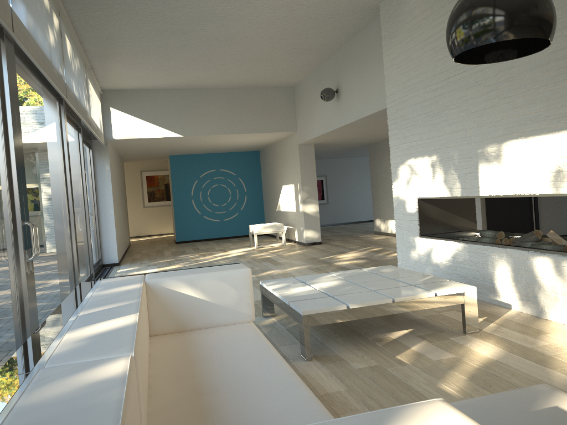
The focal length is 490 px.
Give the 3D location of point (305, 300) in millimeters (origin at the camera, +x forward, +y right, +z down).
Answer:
(3253, 145, 627)

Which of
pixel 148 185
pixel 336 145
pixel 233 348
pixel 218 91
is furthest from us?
pixel 148 185

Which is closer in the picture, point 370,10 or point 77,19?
point 77,19

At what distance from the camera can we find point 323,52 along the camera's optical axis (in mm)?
7211

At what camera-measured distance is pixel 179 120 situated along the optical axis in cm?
880

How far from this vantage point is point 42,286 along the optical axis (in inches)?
135

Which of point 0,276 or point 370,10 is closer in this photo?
point 0,276

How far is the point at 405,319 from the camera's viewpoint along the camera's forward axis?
12.2ft

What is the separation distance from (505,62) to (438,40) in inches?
36.8

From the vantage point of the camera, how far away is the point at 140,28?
5647 mm

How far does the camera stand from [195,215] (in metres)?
12.3

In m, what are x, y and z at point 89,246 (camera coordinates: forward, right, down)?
(6.51, -2.57, 0.54)

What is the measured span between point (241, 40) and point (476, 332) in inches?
184

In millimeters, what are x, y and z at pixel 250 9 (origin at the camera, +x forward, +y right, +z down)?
(5335, -358, -2136)

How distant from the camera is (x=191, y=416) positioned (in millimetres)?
1485

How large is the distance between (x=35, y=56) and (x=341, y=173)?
1149 cm

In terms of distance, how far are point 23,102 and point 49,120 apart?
877 millimetres

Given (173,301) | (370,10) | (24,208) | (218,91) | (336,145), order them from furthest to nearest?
1. (336,145)
2. (218,91)
3. (370,10)
4. (24,208)
5. (173,301)

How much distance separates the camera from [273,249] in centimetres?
921

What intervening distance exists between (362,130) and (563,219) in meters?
3.42

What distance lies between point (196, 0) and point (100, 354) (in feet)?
14.8

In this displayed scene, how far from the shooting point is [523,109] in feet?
11.5

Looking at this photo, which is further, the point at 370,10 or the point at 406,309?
the point at 370,10
